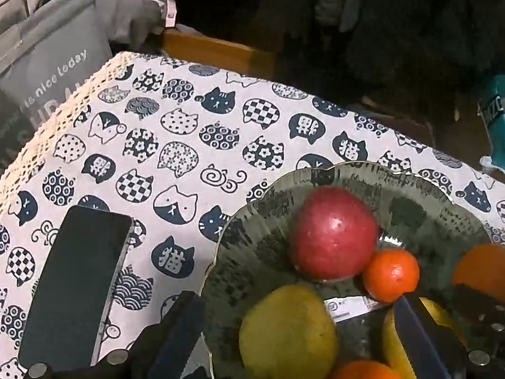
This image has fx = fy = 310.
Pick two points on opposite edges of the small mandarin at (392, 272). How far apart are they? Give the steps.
Real size ≈ 4.6 cm
Endpoints: (364, 288), (416, 260)
Size in the image = √((416 - 364)² + (288 - 260)²) = 59 px
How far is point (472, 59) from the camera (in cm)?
44.0
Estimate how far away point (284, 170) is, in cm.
29.7
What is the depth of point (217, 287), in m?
0.220
